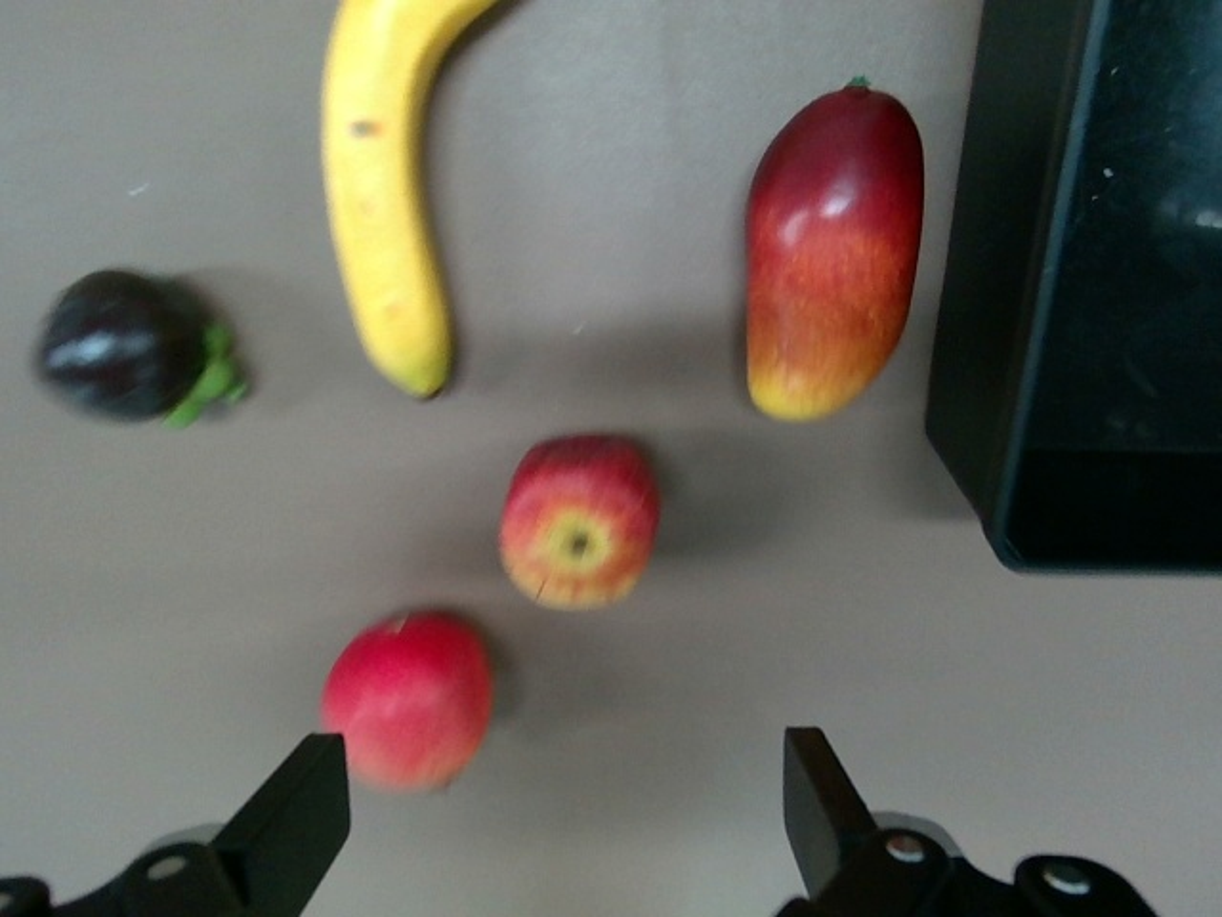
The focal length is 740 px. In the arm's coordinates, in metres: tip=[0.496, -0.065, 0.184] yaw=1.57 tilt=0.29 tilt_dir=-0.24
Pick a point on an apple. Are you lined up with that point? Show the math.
Apple: pixel (579, 522)
Spot straight below the gripper: (613, 502)
Offset right in the image ≈ -0.013 m
Offset up in the image ≈ -0.009 m
Image right, in the arm's axes = (cos(yaw), sin(yaw)) = (cos(1.57), sin(1.57)) = (0.001, 1.000)
Image up, in the arm's axes = (-sin(yaw), cos(yaw)) = (-1.000, 0.001)
Move = offset right × image right + offset up × image up = -0.013 × (0.001, 1.000) + (-0.009) × (-1.000, 0.001) = (0.009, -0.013) m
Target = tip + move = (0.496, -0.065) + (0.009, -0.013) = (0.505, -0.078) m
Distance to move = √(0.009² + (-0.013)²) = 0.016 m
Lined up (within 0.02 m)? 0.016 < 0.02, so yes
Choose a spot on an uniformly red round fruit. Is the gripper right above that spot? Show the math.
Uniformly red round fruit: pixel (407, 698)
Spot straight below the gripper: (613, 502)
Offset right in the image ≈ -0.092 m
Offset up in the image ≈ -0.093 m
Image right, in the arm's axes = (cos(yaw), sin(yaw)) = (cos(1.57), sin(1.57)) = (0.001, 1.000)
Image up, in the arm's axes = (-sin(yaw), cos(yaw)) = (-1.000, 0.001)
Move = offset right × image right + offset up × image up = -0.092 × (0.001, 1.000) + (-0.093) × (-1.000, 0.001) = (0.093, -0.092) m
Target = tip + move = (0.496, -0.065) + (0.093, -0.092) = (0.589, -0.157) m
Distance to move = √(0.093² + (-0.092)²) = 0.131 m
Lined up (within 0.02 m)? 0.131 ≥ 0.02, so no
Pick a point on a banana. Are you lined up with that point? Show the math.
Banana: pixel (380, 213)
Spot straight below the gripper: (613, 502)
Offset right in the image ≈ -0.087 m
Offset up in the image ≈ 0.107 m
Image right, in the arm's axes = (cos(yaw), sin(yaw)) = (cos(1.57), sin(1.57)) = (0.001, 1.000)
Image up, in the arm's axes = (-sin(yaw), cos(yaw)) = (-1.000, 0.001)
Move = offset right × image right + offset up × image up = -0.087 × (0.001, 1.000) + 0.107 × (-1.000, 0.001) = (-0.107, -0.087) m
Target = tip + move = (0.496, -0.065) + (-0.107, -0.087) = (0.389, -0.152) m
Distance to move = √((-0.107)² + (-0.087)²) = 0.138 m
Lined up (within 0.02 m)? 0.138 ≥ 0.02, so no
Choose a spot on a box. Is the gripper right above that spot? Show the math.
Box: pixel (1110, 287)
Spot straight below the gripper: (613, 502)
Offset right in the image ≈ 0.204 m
Offset up in the image ≈ 0.073 m
Image right, in the arm's axes = (cos(yaw), sin(yaw)) = (cos(1.57), sin(1.57)) = (0.001, 1.000)
Image up, in the arm's axes = (-sin(yaw), cos(yaw)) = (-1.000, 0.001)
Move = offset right × image right + offset up × image up = 0.204 × (0.001, 1.000) + 0.073 × (-1.000, 0.001) = (-0.073, 0.204) m
Target = tip + move = (0.496, -0.065) + (-0.073, 0.204) = (0.423, 0.139) m
Distance to move = √((-0.073)² + 0.204²) = 0.217 m
Lined up (within 0.02 m)? 0.217 ≥ 0.02, so no
